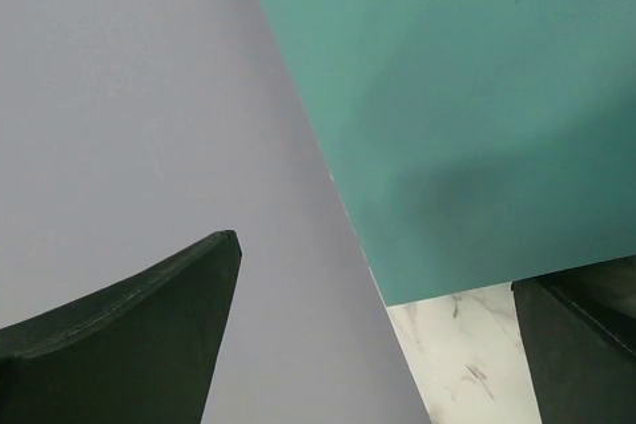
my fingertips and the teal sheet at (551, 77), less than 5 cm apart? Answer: no
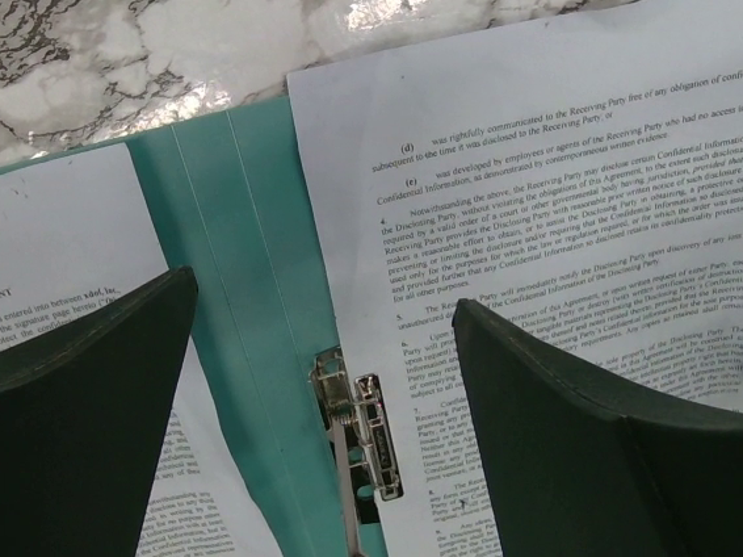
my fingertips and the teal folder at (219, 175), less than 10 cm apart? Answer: yes
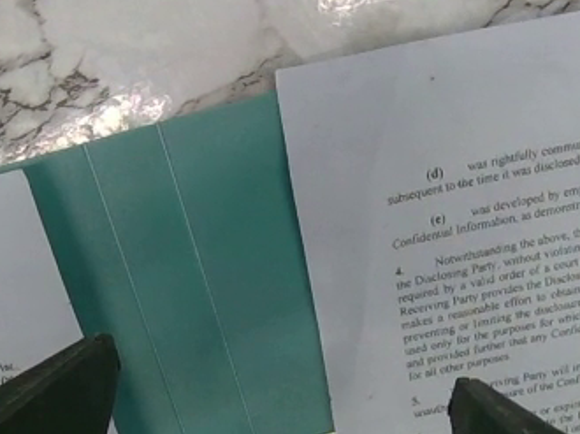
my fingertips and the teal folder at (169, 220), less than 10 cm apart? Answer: yes
